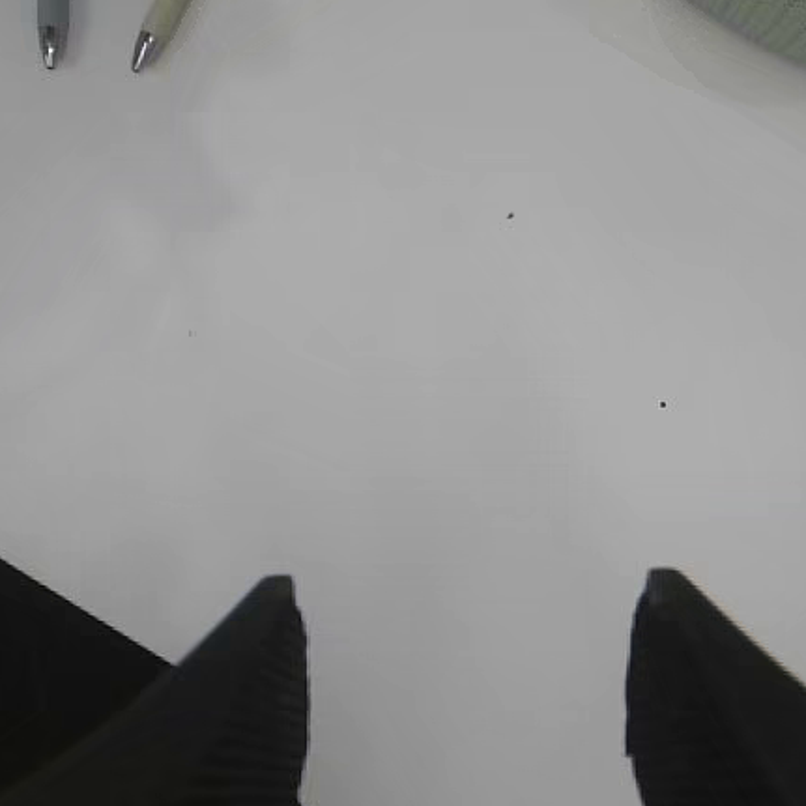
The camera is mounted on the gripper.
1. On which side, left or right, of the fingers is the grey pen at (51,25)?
left
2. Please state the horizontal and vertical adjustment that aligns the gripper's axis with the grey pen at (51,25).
left by 0.167 metres; up by 0.058 metres
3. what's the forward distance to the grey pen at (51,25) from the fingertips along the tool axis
0.326 metres
